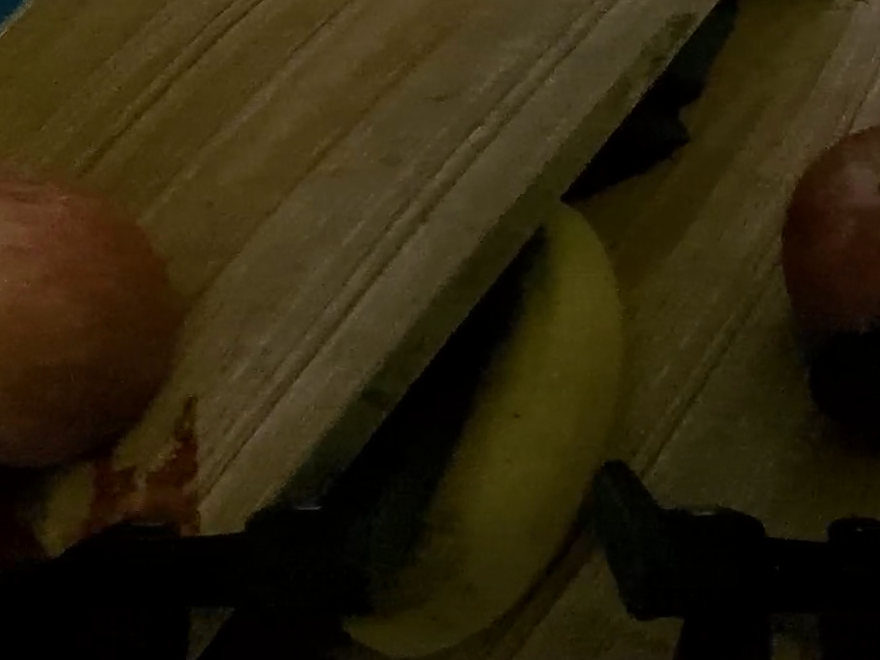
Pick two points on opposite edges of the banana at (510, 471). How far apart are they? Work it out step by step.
True span ≈ 10.4 cm
Endpoints: (419, 657), (611, 268)
Span in the image = √((611 − 419)² + (657 − 268)²) = 434 px
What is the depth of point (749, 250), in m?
0.192
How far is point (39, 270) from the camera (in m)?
0.113
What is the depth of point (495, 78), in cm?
16.3
